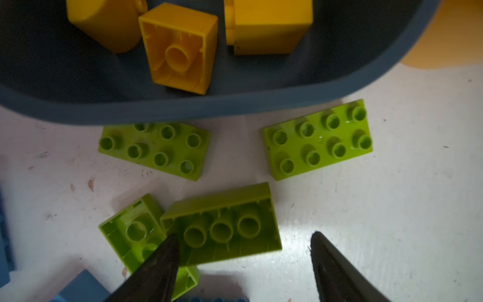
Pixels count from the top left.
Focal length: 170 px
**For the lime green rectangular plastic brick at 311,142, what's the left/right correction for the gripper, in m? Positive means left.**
-0.042

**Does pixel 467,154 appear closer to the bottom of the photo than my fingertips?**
no

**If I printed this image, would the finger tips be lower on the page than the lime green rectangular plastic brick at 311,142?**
yes

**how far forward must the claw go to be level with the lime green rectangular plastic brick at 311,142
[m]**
0.031

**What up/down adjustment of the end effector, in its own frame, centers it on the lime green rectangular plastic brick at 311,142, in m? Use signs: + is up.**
0.045

